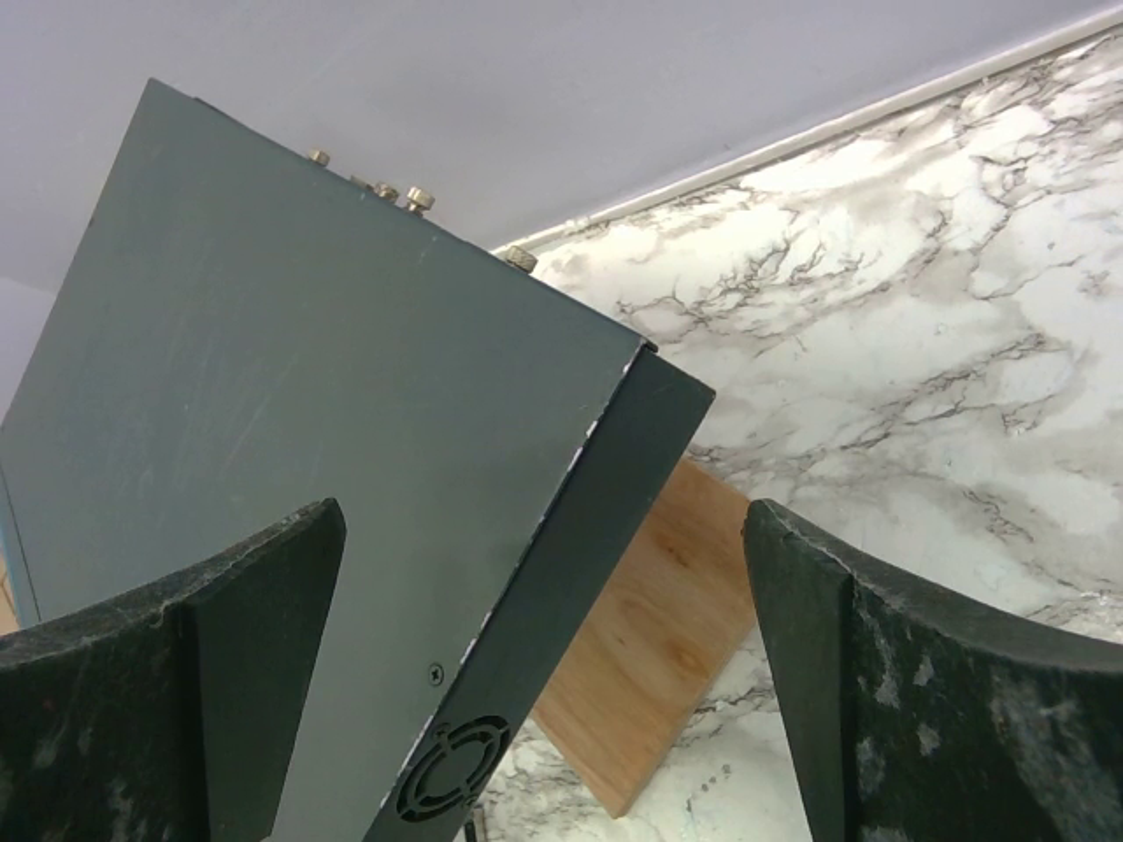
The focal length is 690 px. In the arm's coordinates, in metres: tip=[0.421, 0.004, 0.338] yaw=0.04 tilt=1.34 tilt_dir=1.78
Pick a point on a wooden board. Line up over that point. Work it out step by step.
Wooden board: pixel (672, 613)
Going straight down, the gripper lands at: (895, 642)
Gap right in the image ≈ -0.133 m
Gap up in the image ≈ 0.030 m
Image right, in the arm's axes = (cos(yaw), sin(yaw)) = (cos(0.04), sin(0.04)) = (0.999, 0.040)
Image up, in the arm's axes = (-sin(yaw), cos(yaw)) = (-0.040, 0.999)
Move = gap right × image right + gap up × image up = -0.133 × (0.999, 0.040) + 0.030 × (-0.040, 0.999) = (-0.134, 0.025) m
Target = tip + move = (0.421, 0.004) + (-0.134, 0.025) = (0.287, 0.029) m
Distance to move = √((-0.134)² + 0.025²) = 0.136 m
Lined up before moving (within 0.02 m)? 0.136 ≥ 0.02, so no
